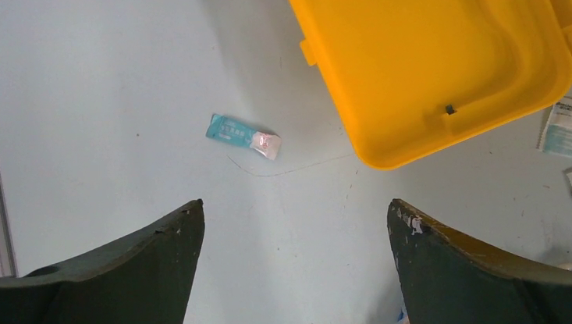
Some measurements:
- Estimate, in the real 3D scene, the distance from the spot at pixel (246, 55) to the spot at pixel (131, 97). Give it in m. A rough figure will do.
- 0.12 meters
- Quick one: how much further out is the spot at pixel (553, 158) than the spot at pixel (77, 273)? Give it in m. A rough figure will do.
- 0.26 meters
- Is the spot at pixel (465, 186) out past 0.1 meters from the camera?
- yep
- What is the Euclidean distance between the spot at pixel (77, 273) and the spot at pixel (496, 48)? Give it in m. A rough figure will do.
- 0.29 meters
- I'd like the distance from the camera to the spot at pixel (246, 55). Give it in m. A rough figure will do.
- 0.34 meters
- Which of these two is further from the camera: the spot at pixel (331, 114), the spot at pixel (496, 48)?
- the spot at pixel (331, 114)
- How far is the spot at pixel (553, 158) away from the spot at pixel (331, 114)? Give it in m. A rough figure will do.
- 0.24 meters
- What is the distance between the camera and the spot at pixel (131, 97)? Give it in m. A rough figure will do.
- 0.34 meters
